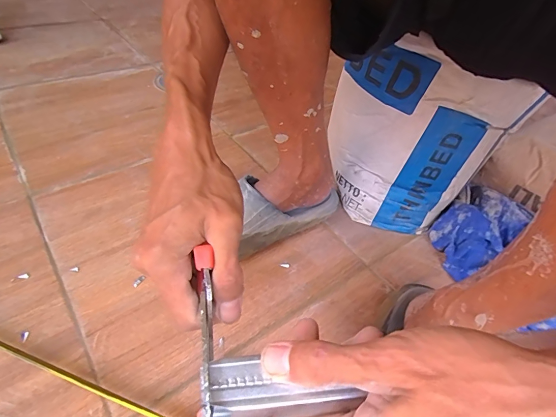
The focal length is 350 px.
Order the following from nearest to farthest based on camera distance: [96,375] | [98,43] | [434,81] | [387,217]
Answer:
[96,375]
[434,81]
[387,217]
[98,43]

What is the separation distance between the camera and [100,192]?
22.32 inches

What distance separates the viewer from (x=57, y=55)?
2.909 feet

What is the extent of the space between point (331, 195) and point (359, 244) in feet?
0.306

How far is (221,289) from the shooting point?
228mm

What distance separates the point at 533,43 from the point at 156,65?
0.863 metres

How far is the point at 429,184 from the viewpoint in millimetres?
559

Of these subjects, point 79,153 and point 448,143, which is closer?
point 448,143

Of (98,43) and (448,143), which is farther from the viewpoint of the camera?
(98,43)

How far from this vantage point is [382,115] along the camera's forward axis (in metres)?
0.531

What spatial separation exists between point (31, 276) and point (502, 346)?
509mm

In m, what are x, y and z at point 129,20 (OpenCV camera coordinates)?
(-0.510, -0.646, 1.136)

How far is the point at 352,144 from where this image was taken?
1.909 feet

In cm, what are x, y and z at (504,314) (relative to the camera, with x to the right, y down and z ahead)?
(18.9, 8.9, 31.4)

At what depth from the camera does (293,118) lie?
0.405m

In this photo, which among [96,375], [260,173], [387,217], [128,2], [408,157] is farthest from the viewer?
[128,2]

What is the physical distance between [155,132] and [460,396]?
694 millimetres

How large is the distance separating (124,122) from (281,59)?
52.0 cm

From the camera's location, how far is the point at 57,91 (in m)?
0.765

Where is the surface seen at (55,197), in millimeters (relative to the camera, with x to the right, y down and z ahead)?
(-368, -18, 537)

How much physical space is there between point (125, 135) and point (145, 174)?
0.127m

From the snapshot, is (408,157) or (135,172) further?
(135,172)

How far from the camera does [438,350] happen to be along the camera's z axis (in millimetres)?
173
